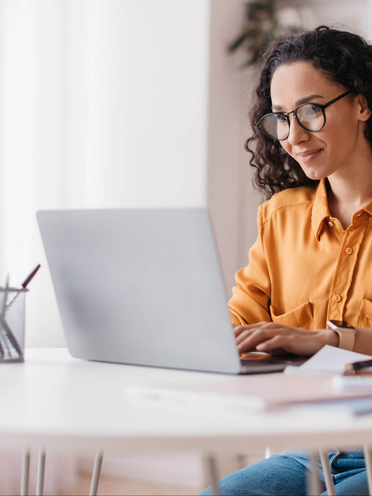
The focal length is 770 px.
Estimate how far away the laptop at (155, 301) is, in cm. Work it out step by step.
Endpoints: (37, 213), (306, 360)
Actual size ≈ 39.8 cm
Size in pixels = √((306 − 37)² + (360 − 213)²) = 307 px
Distance from the camera = focal length × actual size ÷ size in pixels = 770 × 39.8 ÷ 307 = 99.8 cm
